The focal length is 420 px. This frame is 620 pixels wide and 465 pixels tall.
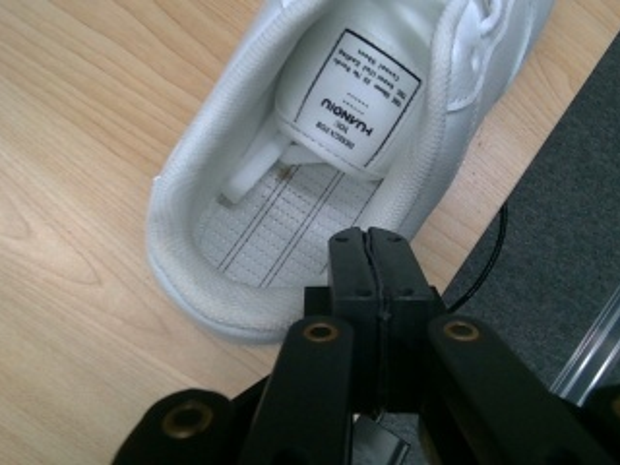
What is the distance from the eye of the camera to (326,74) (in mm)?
153

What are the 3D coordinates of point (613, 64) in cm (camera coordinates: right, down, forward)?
(67.7, -37.4, 90.2)

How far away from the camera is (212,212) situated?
201mm

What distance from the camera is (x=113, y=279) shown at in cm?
20.6

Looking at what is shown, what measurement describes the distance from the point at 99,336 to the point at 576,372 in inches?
39.96

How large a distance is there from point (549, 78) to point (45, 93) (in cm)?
25.6

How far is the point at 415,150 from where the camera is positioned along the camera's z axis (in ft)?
0.40

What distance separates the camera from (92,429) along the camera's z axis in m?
0.20

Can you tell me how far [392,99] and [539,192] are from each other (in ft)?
2.90

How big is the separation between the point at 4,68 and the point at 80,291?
113 millimetres

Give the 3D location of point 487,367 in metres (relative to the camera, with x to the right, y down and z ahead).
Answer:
(0.025, 0.019, 0.059)

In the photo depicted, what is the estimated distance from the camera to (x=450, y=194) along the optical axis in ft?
0.71

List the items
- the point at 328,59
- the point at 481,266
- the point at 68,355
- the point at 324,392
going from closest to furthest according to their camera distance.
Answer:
1. the point at 324,392
2. the point at 328,59
3. the point at 68,355
4. the point at 481,266

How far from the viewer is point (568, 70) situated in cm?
21.8

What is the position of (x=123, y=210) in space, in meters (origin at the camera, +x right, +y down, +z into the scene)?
(-0.090, -0.011, 0.207)

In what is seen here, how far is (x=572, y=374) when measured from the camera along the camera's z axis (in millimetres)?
901

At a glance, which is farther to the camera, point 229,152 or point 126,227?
point 126,227

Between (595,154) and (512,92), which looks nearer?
(512,92)

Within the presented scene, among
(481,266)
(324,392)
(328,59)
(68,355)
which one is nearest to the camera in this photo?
(324,392)

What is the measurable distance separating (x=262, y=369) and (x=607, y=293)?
0.98 metres

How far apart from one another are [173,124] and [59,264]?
0.09 metres

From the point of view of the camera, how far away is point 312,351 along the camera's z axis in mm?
65

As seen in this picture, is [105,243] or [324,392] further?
[105,243]
